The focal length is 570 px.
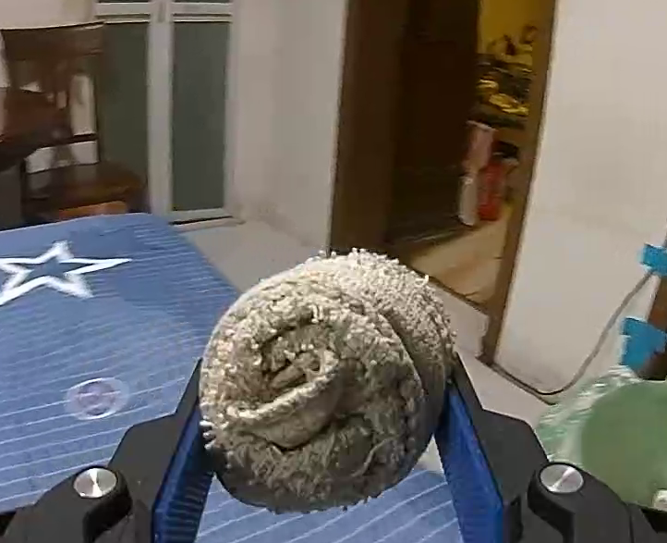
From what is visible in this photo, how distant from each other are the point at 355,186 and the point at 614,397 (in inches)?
74.28

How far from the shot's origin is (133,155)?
2340mm

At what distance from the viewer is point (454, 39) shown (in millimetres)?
2362

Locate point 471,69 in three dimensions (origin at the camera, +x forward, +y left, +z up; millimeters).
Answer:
(2514, -655, 945)

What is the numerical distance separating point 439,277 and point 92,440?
206.9cm

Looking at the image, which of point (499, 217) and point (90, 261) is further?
point (499, 217)

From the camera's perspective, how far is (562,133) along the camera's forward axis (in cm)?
135.4

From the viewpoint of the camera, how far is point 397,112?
2.241 meters

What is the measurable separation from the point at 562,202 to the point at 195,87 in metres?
1.671

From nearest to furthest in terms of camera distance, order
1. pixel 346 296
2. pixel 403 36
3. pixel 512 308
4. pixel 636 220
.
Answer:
pixel 346 296
pixel 636 220
pixel 512 308
pixel 403 36

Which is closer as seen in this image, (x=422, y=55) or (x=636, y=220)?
(x=636, y=220)

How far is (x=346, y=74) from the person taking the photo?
6.689 feet

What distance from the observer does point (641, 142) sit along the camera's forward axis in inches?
46.25

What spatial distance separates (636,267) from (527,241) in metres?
0.339

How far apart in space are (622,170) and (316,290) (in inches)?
53.21

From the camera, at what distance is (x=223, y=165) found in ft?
8.580

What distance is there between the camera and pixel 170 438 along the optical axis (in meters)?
0.089

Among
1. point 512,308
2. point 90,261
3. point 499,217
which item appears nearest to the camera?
point 90,261

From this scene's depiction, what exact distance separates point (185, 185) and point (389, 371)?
2579 mm

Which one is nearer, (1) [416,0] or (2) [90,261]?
(2) [90,261]

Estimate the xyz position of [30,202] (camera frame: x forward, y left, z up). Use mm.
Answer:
(1808, 1078, 234)

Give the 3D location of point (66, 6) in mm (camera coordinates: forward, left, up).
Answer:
(1842, 1028, 1002)

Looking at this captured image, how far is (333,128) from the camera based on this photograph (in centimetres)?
216.9
